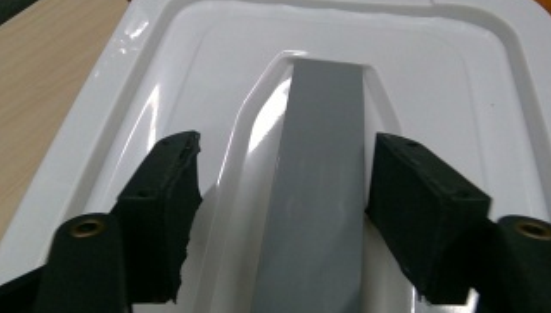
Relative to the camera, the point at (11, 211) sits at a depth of two hundred forty-six millimetres.
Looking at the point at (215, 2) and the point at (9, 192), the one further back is the point at (9, 192).
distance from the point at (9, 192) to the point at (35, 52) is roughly one hundred thirty-eight millimetres
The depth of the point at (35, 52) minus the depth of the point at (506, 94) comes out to one hundred sixty millimetres.
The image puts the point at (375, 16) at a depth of one hundred seventy-three millimetres.
